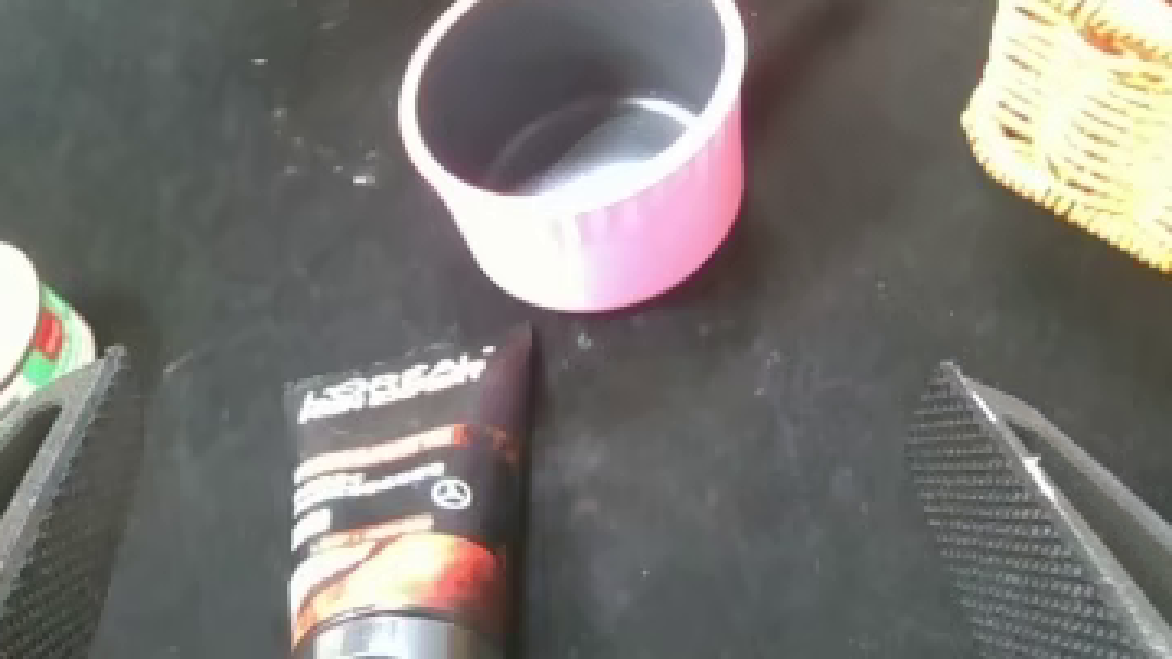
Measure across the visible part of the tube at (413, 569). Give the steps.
True size ≈ 5.0 cm
Edges: (295, 569), (507, 569)
Size in the image = 507 - 295 = 212 px
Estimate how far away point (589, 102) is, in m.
0.33
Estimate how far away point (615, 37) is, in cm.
30.7
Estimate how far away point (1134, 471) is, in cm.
23.7
